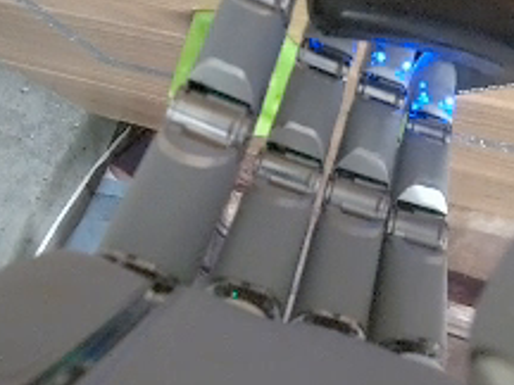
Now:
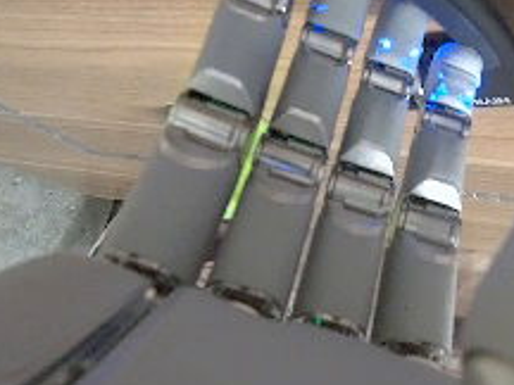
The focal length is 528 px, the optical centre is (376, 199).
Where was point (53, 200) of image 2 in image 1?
[58, 114]
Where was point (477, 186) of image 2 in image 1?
[485, 132]
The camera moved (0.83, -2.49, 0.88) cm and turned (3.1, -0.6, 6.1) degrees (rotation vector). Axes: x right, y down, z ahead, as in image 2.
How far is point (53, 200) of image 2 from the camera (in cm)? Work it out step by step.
In image 1: (58, 114)
Lens distortion: small, but non-square pixels can throw off triangulation
Estimated depth ≈ 73.6 cm
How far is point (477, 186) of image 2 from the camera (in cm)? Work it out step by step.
In image 1: (485, 132)
Lens distortion: small, but non-square pixels can throw off triangulation
Estimated depth ≈ 37.5 cm
